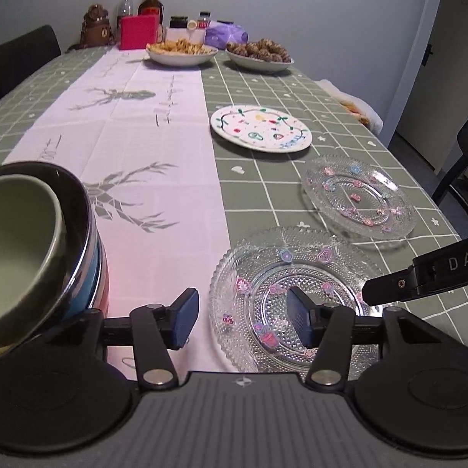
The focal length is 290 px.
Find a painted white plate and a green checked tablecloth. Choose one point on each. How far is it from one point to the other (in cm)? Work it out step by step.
Painted white plate: at (261, 127), depth ≈ 40.5 cm
Green checked tablecloth: at (312, 103), depth ≈ 54.2 cm
Gap in the image plane ≈ 15.8 cm
Depth gap = 54.2 - 40.5 = 13.7 cm
Total distance = sqrt(gap in the image plane^2 + depth gap^2) = sqrt(15.8^2 + 13.7^2) = 20.9 cm
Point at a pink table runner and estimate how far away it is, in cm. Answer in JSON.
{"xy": [134, 154], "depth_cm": 32.3}
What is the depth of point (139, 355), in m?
0.07
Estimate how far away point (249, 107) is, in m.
0.44
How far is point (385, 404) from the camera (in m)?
0.05
